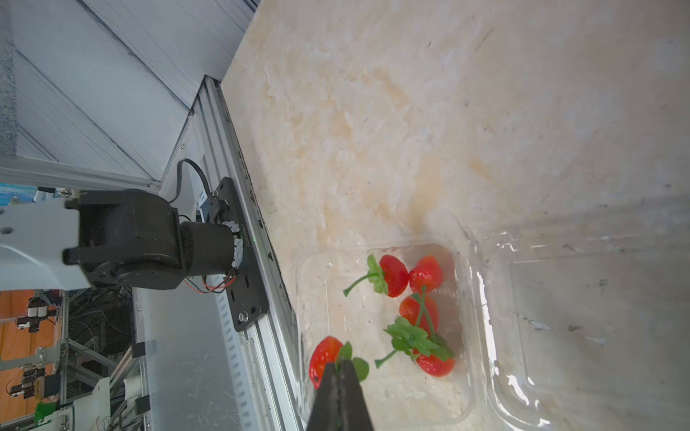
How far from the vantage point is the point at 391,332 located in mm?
149

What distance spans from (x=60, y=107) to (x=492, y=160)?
618 millimetres

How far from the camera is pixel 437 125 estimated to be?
17.4cm

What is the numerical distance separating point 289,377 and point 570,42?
1.070 ft

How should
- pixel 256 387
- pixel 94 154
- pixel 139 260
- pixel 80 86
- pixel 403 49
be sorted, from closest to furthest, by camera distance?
pixel 403 49 < pixel 139 260 < pixel 256 387 < pixel 80 86 < pixel 94 154

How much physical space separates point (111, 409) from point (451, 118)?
961mm

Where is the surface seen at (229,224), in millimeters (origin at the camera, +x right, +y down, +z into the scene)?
(-145, 0, 314)

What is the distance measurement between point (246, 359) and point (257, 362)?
0.02 meters

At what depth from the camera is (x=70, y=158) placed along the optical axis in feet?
1.53

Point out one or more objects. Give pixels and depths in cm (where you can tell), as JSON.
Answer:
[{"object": "table", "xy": [373, 111], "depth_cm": 21.0}, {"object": "open clear container", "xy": [336, 305]}, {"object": "strawberry", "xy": [324, 359]}]

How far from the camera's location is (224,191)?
13.44 inches

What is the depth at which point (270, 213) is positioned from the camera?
0.962 feet

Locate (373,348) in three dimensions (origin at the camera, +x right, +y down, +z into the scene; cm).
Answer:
(2.7, 9.3, 19.5)

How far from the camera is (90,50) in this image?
1.139 feet

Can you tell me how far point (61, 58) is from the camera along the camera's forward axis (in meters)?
0.34

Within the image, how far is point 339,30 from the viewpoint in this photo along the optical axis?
241 mm

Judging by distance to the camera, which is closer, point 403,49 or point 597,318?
point 597,318

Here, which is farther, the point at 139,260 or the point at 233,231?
the point at 233,231
